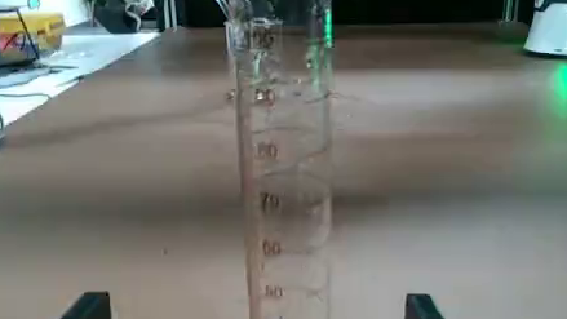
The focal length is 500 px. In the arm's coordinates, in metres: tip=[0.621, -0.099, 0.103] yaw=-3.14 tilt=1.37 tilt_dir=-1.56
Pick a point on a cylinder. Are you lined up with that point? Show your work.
Cylinder: pixel (289, 208)
Spot straight below the gripper: (261, 300)
Offset right in the picture: about 0.009 m
Offset up in the picture: about 0.008 m
Picture right, in the arm's axes = (cos(yaw), sin(yaw)) = (cos(-3.14), sin(-3.14)) = (-1.000, -0.002)
Picture up, in the arm's axes = (-sin(yaw), cos(yaw)) = (0.002, -1.000)
Move = offset right * picture right + offset up * picture up = 0.009 * (-1.000, -0.002) + 0.008 * (0.002, -1.000) = (-0.009, -0.008) m
Target = tip + move = (0.621, -0.099) + (-0.009, -0.008) = (0.612, -0.107) m
Distance to move = sqrt((-0.009)^2 + (-0.008)^2) = 0.012 m
Lined up (within 0.02 m)? 0.012 < 0.02, so yes
